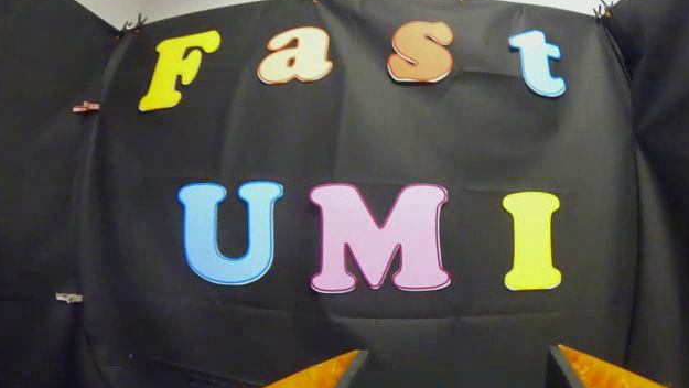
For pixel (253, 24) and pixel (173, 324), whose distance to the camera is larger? pixel (253, 24)
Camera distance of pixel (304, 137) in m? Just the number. 1.006
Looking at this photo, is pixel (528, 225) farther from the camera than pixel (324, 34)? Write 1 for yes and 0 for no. 0
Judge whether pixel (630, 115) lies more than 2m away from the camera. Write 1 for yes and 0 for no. 0
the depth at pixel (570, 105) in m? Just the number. 0.901
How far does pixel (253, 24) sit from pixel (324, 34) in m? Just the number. 0.299
